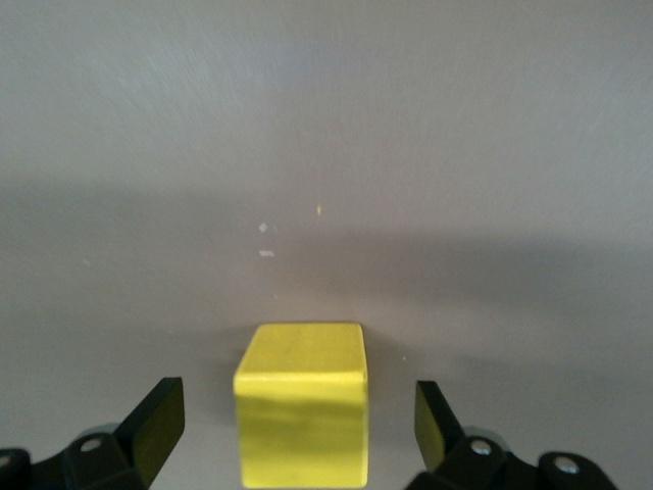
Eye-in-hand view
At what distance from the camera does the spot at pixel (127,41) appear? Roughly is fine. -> Approximately 17 cm.
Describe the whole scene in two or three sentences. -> A yellow block sits on a plain grey surface, with the two black fingers of a gripper on either side of it. Soft shadows fall across the surface, and a few tiny pale specks lie beyond the block.
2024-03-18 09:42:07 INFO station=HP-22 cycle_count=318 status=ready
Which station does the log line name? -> The log line names station HP-22.
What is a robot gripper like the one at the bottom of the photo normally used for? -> It is normally used for grasping, holding and moving objects.
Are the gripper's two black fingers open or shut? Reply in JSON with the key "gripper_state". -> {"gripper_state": "open"}
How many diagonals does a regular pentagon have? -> A regular pentagon has five diagonals.
